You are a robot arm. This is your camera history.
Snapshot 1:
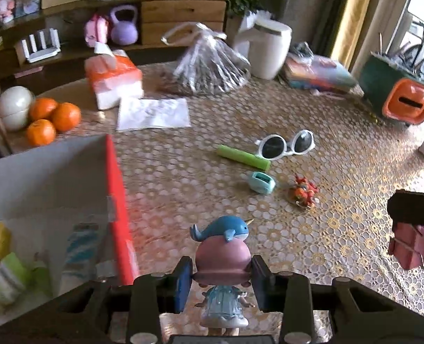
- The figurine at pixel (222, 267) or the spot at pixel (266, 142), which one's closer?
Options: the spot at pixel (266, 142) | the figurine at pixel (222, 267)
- the figurine at pixel (222, 267)
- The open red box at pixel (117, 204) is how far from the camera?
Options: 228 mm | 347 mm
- 228 mm
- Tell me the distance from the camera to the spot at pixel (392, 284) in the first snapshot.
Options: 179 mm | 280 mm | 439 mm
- 280 mm
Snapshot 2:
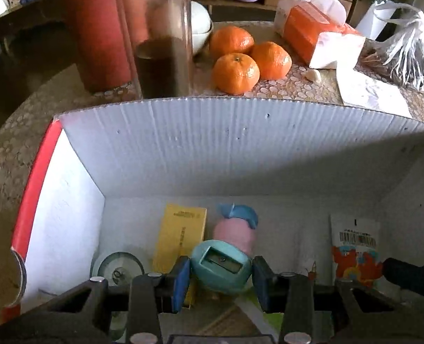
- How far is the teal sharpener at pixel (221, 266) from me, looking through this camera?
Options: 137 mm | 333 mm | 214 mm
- 137 mm
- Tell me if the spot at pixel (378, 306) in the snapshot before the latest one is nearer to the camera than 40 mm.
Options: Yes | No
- No
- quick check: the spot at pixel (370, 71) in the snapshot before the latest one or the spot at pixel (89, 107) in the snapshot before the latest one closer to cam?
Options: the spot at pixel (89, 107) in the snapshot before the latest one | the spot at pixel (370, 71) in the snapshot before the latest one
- the spot at pixel (89, 107) in the snapshot before the latest one
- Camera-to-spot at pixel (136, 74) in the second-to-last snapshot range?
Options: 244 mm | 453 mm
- 453 mm
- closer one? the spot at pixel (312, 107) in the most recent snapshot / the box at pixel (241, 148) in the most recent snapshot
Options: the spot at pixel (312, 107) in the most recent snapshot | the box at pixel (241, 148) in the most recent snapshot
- the spot at pixel (312, 107) in the most recent snapshot
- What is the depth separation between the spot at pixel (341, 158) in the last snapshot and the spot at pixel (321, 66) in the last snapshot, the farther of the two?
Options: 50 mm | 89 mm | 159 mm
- 159 mm
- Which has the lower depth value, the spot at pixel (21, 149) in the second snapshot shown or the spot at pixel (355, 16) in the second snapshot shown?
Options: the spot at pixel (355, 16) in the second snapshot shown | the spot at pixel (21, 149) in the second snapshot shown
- the spot at pixel (21, 149) in the second snapshot shown
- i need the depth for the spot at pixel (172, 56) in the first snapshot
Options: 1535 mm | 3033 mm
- 1535 mm
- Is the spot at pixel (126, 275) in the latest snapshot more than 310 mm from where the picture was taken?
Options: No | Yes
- No
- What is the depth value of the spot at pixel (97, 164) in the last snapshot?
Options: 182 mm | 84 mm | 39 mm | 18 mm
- 182 mm
